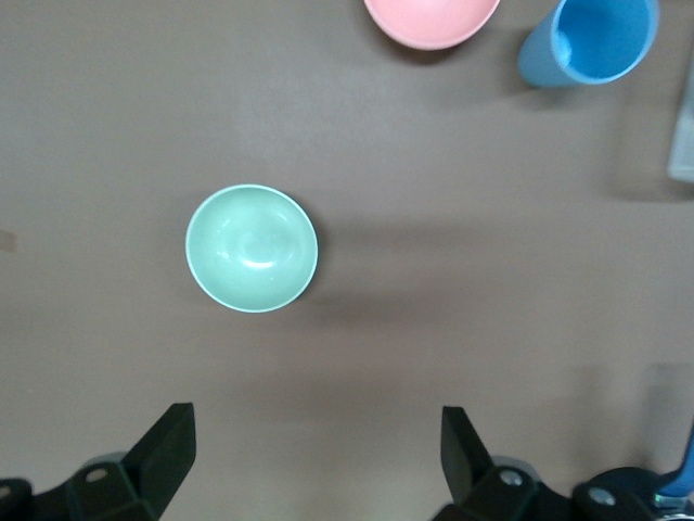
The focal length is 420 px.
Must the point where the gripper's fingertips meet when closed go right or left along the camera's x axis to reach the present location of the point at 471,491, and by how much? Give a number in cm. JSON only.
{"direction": "right", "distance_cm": 4.1}

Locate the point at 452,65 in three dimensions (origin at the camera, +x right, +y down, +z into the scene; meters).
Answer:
(0.109, -0.208, 0.442)

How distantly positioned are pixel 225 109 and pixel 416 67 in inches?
8.23

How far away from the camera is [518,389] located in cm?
53.5

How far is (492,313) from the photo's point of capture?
50.9 centimetres

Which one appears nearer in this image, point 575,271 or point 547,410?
point 575,271

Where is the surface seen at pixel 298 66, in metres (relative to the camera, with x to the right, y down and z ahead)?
(-0.054, -0.206, 0.440)

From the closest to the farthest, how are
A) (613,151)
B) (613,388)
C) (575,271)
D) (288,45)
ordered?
(288,45) → (613,151) → (575,271) → (613,388)

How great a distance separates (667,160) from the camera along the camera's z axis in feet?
1.538

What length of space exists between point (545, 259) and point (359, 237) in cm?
22.2

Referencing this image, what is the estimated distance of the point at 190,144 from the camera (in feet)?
1.502

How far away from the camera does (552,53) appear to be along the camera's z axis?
1.162ft

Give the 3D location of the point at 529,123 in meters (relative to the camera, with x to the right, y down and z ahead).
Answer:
(0.197, -0.152, 0.457)

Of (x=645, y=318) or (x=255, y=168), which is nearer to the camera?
(x=255, y=168)

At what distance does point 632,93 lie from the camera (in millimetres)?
452

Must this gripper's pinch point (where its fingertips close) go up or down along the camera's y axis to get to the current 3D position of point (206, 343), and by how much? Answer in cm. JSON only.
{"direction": "down", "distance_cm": 4.0}

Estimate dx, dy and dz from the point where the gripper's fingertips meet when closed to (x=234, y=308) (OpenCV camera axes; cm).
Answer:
(-11.5, -0.9, 29.4)

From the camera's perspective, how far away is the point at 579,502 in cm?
9.5

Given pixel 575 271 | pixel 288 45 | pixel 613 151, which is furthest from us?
pixel 575 271

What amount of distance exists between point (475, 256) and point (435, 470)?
0.298 meters

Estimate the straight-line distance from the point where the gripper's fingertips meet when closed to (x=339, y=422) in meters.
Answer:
0.407

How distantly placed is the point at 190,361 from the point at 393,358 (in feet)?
0.827

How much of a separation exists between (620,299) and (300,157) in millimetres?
419

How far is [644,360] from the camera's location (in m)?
0.528

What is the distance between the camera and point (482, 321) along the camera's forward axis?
1.678 feet

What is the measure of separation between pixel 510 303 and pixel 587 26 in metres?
0.298

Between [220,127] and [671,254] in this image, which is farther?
[671,254]
